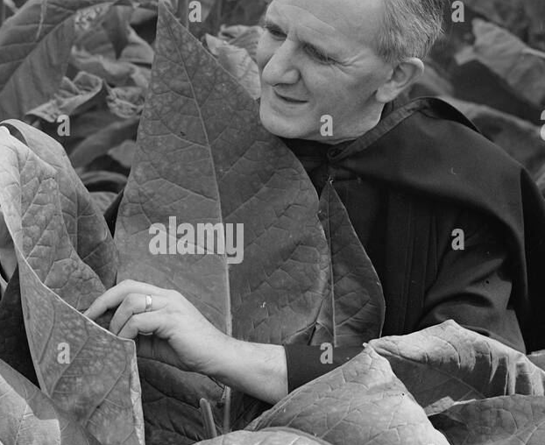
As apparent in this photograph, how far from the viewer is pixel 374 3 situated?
1833mm

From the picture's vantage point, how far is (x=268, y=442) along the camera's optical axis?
4.76 ft

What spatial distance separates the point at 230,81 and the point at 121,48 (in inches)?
45.7

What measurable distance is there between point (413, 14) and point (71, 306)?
2.22 feet

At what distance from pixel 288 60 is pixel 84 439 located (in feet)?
1.96

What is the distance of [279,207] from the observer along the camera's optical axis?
180 cm

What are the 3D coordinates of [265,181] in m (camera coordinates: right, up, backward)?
(-0.01, 0.06, -1.81)

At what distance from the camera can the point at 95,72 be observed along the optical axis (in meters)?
2.69

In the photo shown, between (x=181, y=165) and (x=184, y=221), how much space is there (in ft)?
0.26

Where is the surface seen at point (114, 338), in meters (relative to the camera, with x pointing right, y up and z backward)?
(-0.18, -0.14, -1.49)

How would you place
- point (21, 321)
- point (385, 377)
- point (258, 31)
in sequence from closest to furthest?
point (385, 377)
point (21, 321)
point (258, 31)

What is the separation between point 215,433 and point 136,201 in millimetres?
352

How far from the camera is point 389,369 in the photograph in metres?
1.51

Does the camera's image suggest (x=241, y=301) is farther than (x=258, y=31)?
No

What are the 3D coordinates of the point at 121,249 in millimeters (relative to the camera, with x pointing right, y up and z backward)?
(-213, -38, -1795)

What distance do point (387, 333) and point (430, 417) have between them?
24 cm

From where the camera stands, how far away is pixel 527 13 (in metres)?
3.24

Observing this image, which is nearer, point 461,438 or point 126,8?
point 461,438

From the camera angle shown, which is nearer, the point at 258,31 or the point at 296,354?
the point at 296,354

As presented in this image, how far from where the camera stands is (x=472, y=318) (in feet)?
5.88

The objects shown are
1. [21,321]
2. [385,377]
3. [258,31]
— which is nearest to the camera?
[385,377]

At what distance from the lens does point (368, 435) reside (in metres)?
1.41

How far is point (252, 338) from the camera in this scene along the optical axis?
5.85 ft
